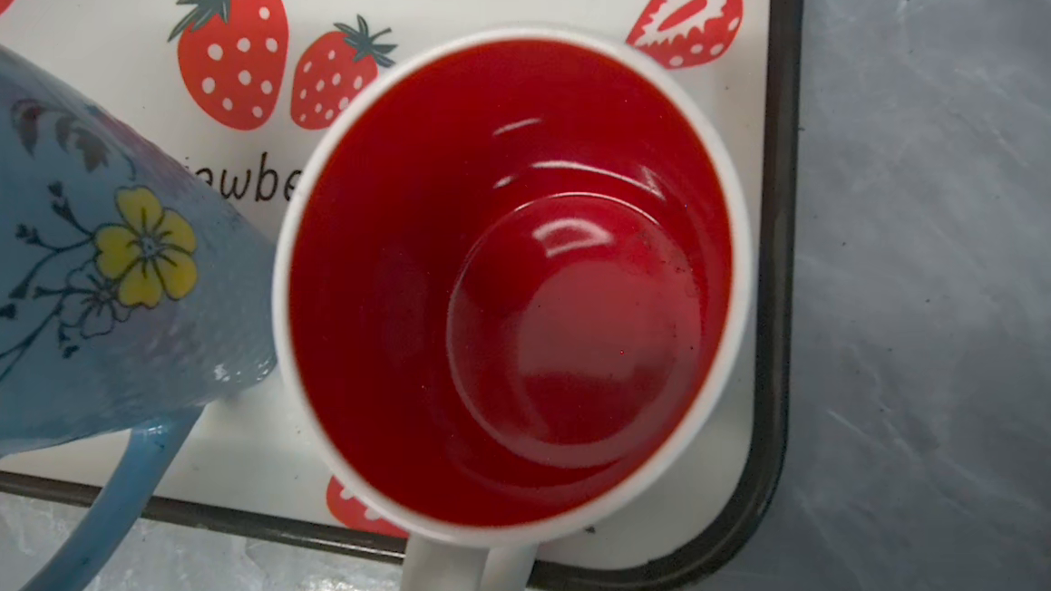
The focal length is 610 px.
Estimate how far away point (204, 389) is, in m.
0.167
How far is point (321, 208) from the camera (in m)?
0.115
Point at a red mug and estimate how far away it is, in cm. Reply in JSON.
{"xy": [513, 257], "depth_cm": 17.2}
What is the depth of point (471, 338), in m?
0.171
